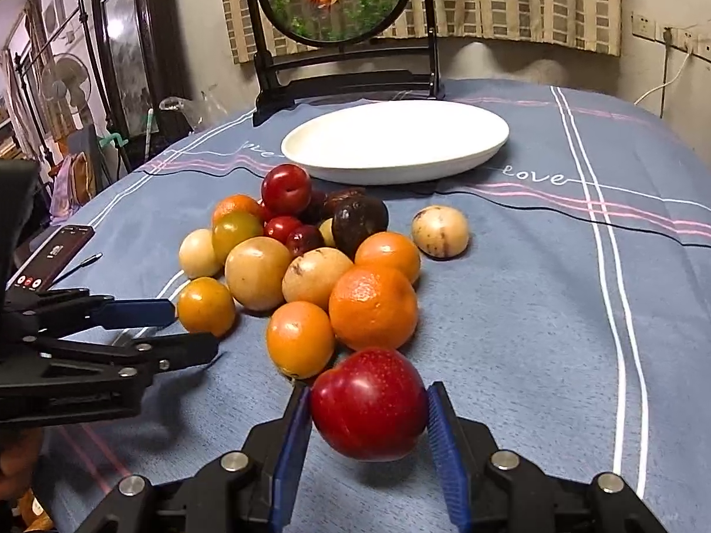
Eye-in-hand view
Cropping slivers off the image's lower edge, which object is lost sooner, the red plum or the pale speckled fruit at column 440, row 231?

the red plum

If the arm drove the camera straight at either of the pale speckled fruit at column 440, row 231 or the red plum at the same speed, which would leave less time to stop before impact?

the red plum

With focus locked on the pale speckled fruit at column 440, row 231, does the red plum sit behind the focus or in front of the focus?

in front of the focus

